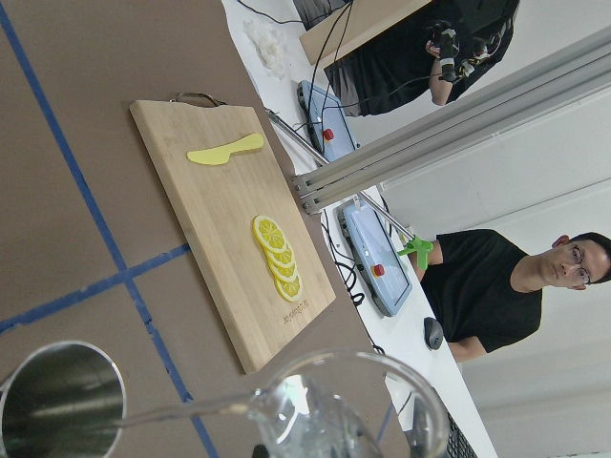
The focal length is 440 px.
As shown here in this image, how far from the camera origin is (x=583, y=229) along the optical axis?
2.271m

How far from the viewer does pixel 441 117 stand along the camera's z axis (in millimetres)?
608

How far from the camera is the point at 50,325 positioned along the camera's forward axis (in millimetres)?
342

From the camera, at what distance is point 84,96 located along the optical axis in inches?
17.65

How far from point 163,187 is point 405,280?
0.879 meters

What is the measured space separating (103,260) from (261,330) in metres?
0.198

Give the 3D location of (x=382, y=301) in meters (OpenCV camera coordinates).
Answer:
(0.183, 0.178, 1.070)

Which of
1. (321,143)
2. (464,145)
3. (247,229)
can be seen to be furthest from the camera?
(321,143)

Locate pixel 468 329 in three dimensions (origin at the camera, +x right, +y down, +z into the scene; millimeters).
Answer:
(623, 394, 1702)

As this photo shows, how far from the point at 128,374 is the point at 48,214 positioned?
6.03 inches

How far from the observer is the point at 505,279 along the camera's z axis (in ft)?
5.425

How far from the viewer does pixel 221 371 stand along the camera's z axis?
0.470m

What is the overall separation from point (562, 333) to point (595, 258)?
45.81 inches

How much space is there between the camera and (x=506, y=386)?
96.04 inches

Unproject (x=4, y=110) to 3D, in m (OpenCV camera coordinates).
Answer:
(-0.257, -0.100, 0.373)

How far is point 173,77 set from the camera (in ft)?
1.898

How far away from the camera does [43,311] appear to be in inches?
13.46

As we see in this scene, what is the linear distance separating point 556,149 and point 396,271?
153.2 cm

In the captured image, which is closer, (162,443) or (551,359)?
(162,443)

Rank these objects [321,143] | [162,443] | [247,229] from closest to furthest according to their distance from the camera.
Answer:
[162,443], [247,229], [321,143]

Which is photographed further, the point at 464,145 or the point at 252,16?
the point at 252,16

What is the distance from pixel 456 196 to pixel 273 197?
6.753 feet

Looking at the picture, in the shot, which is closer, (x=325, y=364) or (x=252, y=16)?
(x=325, y=364)
